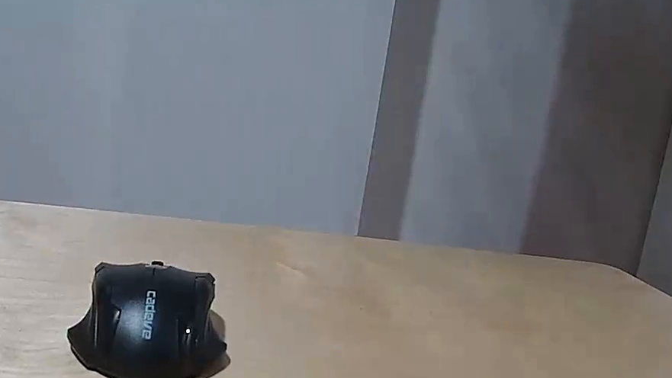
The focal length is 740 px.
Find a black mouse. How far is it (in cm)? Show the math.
Location: (151, 334)
Edges: (70, 327), (213, 321)
Size in pixels = sqrt((213 - 70)^2 + (327 - 321)^2) = 143 px
Actual size ≈ 6.9 cm
Distance = focal length * actual size / size in pixels = 740 * 6.9 / 143 = 35.7 cm
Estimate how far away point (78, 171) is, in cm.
160.6
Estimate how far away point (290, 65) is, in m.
1.412
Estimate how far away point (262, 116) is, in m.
1.435
